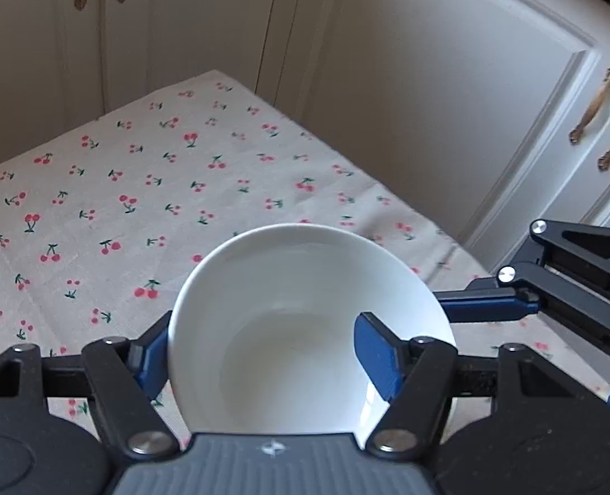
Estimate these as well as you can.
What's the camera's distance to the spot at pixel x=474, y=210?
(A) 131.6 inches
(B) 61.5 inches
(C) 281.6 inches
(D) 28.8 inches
D
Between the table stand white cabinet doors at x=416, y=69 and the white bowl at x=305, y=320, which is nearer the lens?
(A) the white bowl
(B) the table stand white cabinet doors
A
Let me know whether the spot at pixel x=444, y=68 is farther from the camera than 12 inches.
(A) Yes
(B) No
A
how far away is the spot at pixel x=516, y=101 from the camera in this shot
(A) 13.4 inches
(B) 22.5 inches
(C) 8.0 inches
B
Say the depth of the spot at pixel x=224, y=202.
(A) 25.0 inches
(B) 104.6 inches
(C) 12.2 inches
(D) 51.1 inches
C
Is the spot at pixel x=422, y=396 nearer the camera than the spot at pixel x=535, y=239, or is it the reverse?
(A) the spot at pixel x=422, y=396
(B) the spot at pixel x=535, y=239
A
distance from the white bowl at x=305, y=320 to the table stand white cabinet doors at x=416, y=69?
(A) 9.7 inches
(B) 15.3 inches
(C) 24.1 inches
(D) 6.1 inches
C
